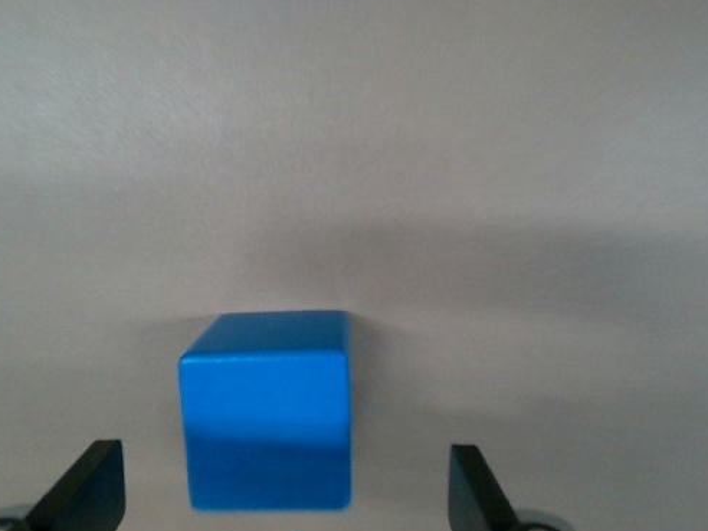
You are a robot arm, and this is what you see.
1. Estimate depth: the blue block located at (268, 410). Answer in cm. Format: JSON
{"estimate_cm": 15.9}
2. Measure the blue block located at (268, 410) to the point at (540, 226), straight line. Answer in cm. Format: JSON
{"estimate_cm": 11.5}
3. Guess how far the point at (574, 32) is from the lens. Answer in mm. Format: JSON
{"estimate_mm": 192}
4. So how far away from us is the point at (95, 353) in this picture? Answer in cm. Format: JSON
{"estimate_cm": 20.9}
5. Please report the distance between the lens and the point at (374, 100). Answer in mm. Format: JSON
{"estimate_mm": 195}
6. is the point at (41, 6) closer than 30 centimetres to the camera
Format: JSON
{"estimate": true}
